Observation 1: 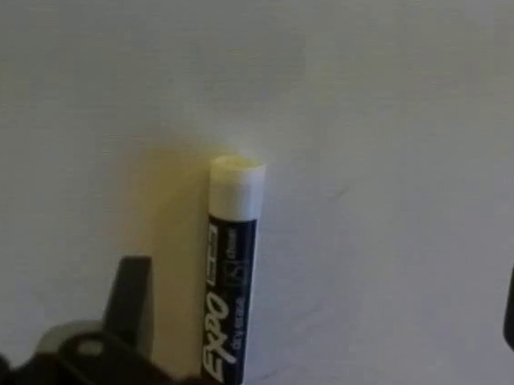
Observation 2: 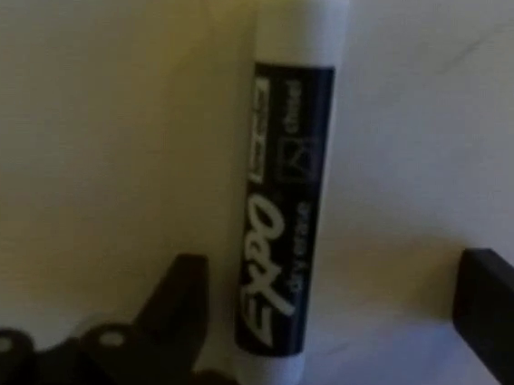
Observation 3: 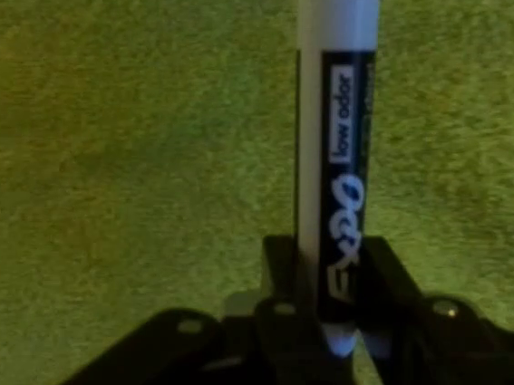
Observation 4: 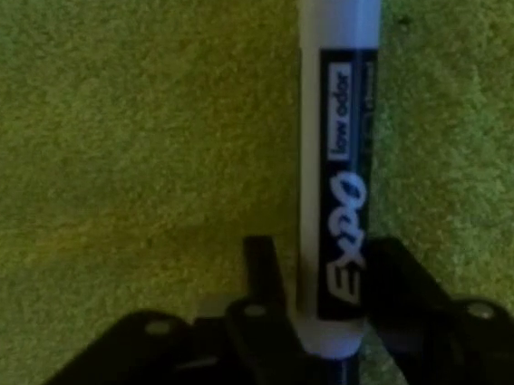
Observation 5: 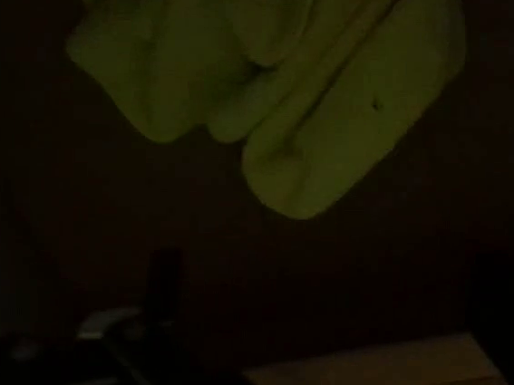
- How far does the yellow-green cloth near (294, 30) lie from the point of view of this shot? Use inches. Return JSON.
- {"result_in": 12.9}
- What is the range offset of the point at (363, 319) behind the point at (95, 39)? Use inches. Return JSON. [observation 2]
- {"result_in": 1.1}
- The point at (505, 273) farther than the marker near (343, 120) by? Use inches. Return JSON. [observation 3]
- {"result_in": 2.3}
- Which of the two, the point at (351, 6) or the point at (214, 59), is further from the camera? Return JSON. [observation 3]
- {"result": "point at (214, 59)"}
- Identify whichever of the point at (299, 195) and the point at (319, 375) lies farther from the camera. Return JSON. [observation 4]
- {"result": "point at (299, 195)"}
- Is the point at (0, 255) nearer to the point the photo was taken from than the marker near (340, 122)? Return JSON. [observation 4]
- {"result": false}
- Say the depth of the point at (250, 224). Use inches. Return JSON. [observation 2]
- {"result_in": 5.7}
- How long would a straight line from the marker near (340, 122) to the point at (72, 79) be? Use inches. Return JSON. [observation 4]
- {"result_in": 3.2}
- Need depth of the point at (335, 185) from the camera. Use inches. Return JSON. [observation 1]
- {"result_in": 9.6}
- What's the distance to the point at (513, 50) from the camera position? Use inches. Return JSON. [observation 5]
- {"result_in": 14.9}
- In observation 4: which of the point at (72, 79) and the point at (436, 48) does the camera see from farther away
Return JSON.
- {"result": "point at (72, 79)"}
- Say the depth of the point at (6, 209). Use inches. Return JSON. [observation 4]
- {"result_in": 7.9}
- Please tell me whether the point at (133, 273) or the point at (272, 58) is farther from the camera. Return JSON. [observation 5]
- {"result": "point at (133, 273)"}
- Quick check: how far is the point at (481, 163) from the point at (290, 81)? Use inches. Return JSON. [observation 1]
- {"result_in": 3.2}
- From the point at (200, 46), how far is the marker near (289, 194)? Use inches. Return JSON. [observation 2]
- {"result_in": 1.5}
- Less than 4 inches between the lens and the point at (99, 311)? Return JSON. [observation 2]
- {"result": false}
